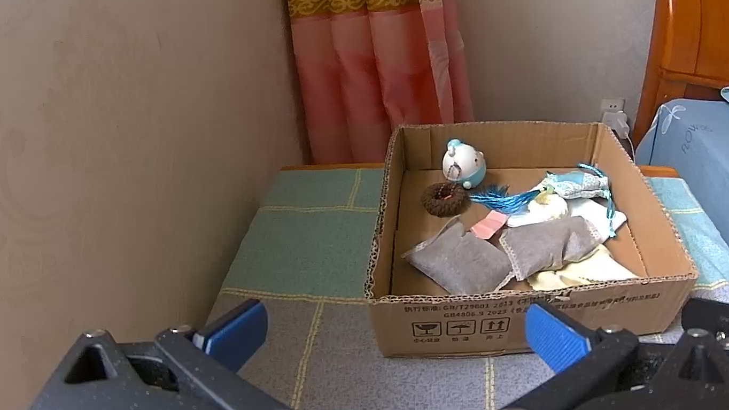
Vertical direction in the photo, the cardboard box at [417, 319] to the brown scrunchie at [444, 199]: up.
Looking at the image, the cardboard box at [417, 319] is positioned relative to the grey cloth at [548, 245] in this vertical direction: down.
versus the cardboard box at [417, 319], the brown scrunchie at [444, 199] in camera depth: farther
